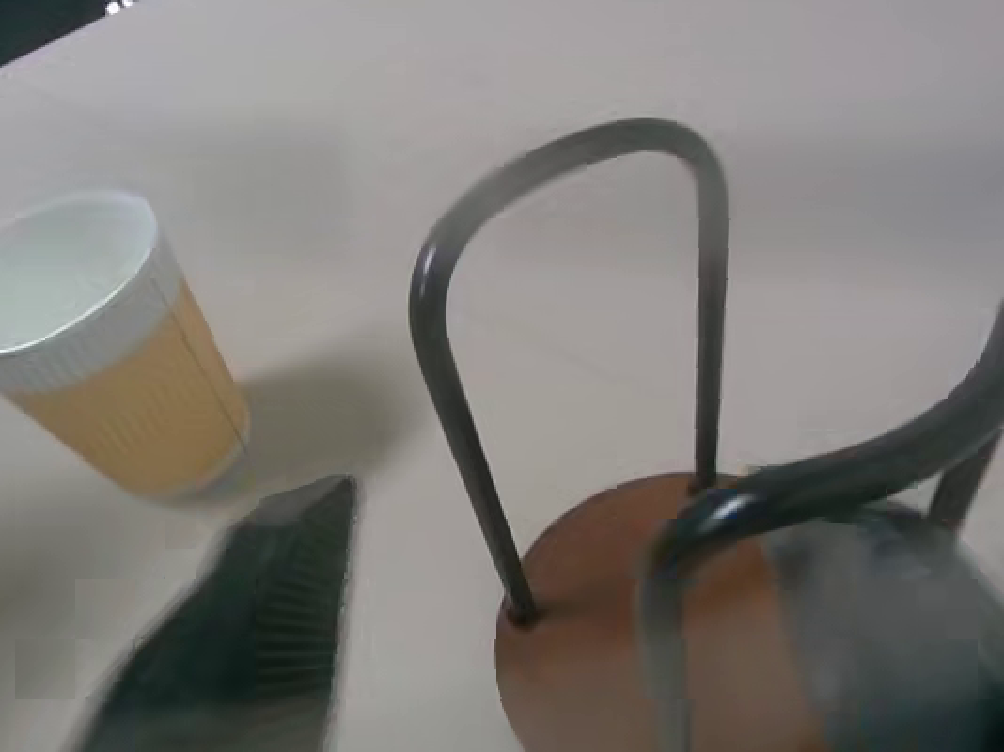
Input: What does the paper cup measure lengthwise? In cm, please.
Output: roughly 10.0 cm
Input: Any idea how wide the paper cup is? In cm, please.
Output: roughly 6.2 cm
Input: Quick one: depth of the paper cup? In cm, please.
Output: roughly 24.3 cm
